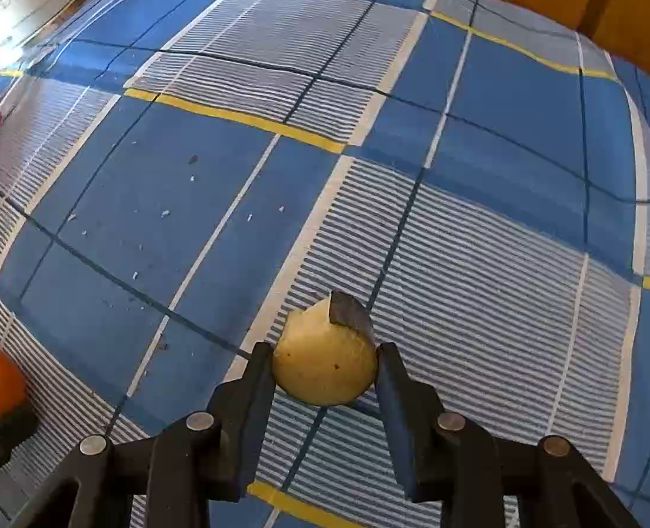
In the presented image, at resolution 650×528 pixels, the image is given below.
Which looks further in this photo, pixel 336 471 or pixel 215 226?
pixel 215 226

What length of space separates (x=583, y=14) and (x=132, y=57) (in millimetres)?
406

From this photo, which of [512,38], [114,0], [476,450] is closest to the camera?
[476,450]

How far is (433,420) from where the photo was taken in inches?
3.20

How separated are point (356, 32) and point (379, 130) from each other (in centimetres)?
9.9

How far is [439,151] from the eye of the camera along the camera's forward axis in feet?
0.570

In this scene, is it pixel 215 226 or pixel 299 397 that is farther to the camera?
pixel 215 226

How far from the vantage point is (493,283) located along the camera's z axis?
0.485 ft

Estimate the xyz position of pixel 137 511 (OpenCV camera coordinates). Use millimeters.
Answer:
(-79, 105, 111)

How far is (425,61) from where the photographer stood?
201 mm

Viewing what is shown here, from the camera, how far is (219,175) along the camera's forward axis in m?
0.174

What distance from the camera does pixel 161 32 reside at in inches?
9.16

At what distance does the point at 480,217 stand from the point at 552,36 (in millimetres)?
214

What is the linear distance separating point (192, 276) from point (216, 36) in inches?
7.50

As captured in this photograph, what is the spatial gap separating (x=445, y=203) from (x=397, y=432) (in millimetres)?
113

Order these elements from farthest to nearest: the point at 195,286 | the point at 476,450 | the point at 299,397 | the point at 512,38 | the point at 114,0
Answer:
the point at 114,0, the point at 512,38, the point at 195,286, the point at 299,397, the point at 476,450

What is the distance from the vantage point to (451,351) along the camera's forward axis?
0.453 feet

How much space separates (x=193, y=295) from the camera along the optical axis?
0.496 feet

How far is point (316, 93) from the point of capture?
0.632 ft

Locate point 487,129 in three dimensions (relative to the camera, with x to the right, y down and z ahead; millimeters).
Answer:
(91, -75, 179)

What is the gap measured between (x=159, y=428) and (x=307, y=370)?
0.248 ft

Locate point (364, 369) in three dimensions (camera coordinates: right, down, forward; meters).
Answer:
(0.012, 0.034, 0.111)

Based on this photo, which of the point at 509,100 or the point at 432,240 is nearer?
the point at 432,240
